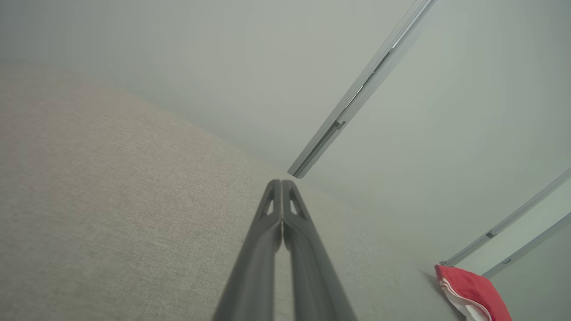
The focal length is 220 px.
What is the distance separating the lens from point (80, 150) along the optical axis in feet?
0.700

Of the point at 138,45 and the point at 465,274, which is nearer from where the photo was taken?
the point at 465,274

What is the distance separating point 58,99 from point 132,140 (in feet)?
0.335

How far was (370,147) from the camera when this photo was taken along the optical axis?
77.1 centimetres

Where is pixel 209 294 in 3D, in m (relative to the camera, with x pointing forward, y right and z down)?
(0.178, -0.063, 0.101)

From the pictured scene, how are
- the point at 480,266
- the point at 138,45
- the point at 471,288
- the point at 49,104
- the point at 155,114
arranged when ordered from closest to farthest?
the point at 49,104 → the point at 155,114 → the point at 471,288 → the point at 138,45 → the point at 480,266

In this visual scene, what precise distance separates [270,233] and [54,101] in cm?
33.9

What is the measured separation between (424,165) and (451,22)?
0.466 m

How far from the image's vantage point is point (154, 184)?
0.233 meters

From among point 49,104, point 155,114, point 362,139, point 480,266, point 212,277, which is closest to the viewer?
point 212,277

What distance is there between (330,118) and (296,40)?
24.8 centimetres

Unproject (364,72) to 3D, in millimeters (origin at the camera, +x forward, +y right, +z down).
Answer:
(646, 235, -296)

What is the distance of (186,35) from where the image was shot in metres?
0.553

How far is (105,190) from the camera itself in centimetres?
19.5

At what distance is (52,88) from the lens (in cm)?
26.4

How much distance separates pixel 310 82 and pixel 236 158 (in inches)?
15.08

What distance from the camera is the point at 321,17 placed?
0.564 meters

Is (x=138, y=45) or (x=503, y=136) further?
(x=503, y=136)

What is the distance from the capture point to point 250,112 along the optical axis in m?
0.665

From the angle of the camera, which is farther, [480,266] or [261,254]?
[480,266]

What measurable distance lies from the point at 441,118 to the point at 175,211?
2.805 feet

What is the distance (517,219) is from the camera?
0.978 meters

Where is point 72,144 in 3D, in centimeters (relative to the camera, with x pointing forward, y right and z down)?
(21.3, -21.7, -2.7)
